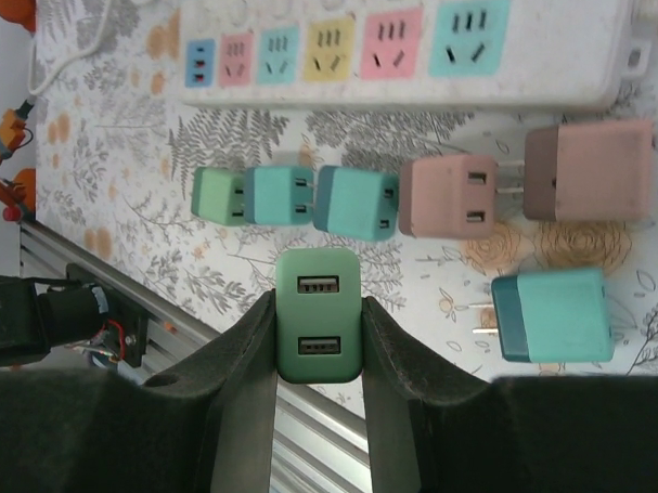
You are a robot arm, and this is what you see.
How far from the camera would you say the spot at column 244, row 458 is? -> Looks like 74 millimetres.
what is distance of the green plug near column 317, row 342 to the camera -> The green plug near column 317, row 342 sits about 124 millimetres away.
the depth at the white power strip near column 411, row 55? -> Around 215 millimetres.
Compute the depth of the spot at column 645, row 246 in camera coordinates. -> About 186 millimetres.
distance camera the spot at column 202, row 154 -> The depth is 377 millimetres.
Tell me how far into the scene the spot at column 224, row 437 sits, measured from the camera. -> It's roughly 59 millimetres from the lens.
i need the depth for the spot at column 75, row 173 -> Roughly 551 millimetres.
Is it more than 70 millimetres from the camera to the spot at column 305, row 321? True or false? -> True
